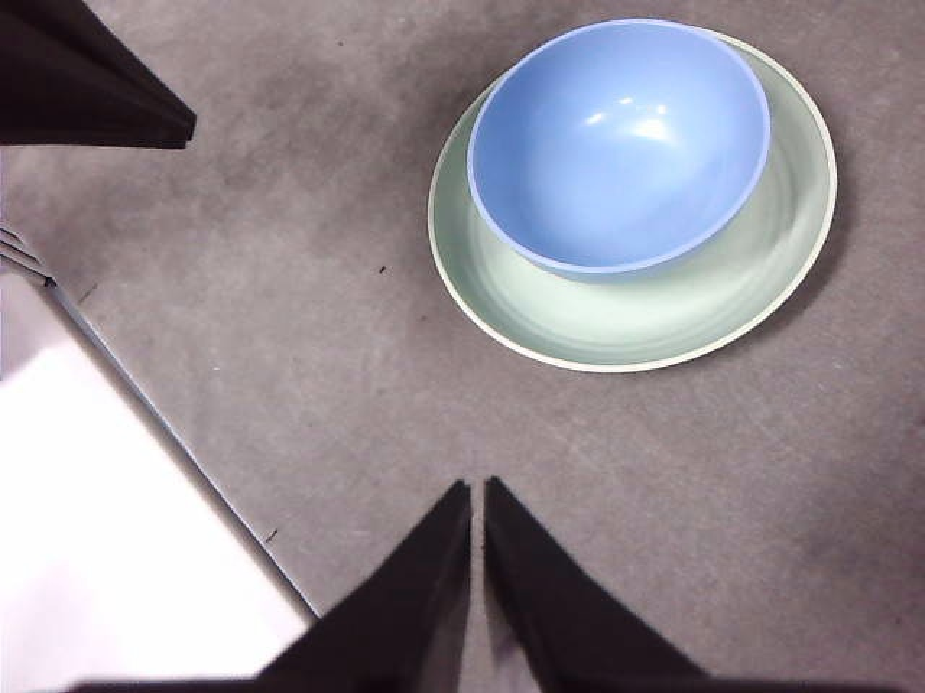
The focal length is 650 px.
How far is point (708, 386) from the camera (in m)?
0.309
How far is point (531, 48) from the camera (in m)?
0.407
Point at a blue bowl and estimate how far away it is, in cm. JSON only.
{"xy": [617, 145], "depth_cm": 35.4}
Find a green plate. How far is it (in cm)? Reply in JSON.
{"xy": [675, 311], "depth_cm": 32.0}
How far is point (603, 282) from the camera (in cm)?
30.1
